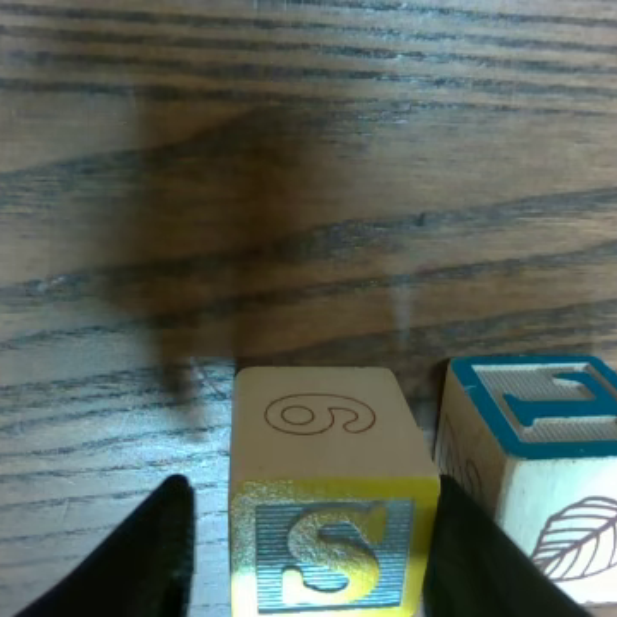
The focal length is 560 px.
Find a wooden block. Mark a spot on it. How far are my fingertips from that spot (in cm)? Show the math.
Where the fingertips would meet: at (296, 506), depth ≈ 9.5 cm
Wooden block: at (336, 480), depth ≈ 7.4 cm
Forward = object depth - fingertip depth = 7.4 - 9.5 = -2.1 cm
Right of the fingertips ≈ 0.6 cm
Down from the fingertips ≈ -1.1 cm
Total distance = √(forward² + right² + down²) = √((-2.1)² + 0.6² + (-1.1)²) = 2.4 cm
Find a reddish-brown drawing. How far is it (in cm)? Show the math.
Location: (302, 413)
Edge pixels: (266, 413), (374, 413)
Size in the image = 374 - 266 = 108 px
Actual size ≈ 1.7 cm
Distance = focal length · actual size / size in the image = 560 · 1.7 / 108 = 8.8 cm
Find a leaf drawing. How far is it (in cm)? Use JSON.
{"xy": [587, 539], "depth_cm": 8.3}
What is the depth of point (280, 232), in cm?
9.2
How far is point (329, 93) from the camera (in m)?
0.083
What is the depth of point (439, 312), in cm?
10.0
